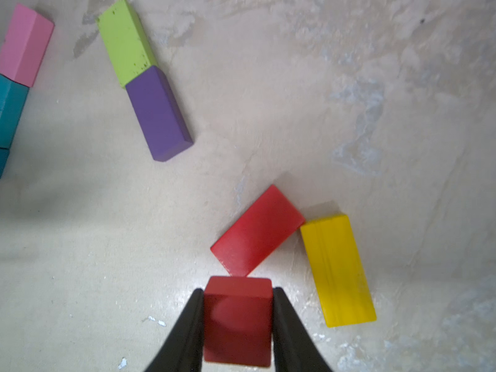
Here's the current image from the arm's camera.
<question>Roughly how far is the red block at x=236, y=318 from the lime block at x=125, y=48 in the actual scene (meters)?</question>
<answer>Approximately 0.189 meters</answer>
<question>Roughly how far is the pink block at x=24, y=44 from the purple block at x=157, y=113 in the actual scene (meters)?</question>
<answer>Approximately 0.152 meters</answer>
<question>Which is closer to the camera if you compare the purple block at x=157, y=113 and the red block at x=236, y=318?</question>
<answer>The red block</answer>
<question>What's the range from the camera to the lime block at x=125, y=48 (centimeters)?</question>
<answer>Approximately 16.2 centimeters</answer>
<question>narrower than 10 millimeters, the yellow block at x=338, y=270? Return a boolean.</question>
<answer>False</answer>
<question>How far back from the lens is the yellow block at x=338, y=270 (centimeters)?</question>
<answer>Approximately 12.7 centimeters</answer>
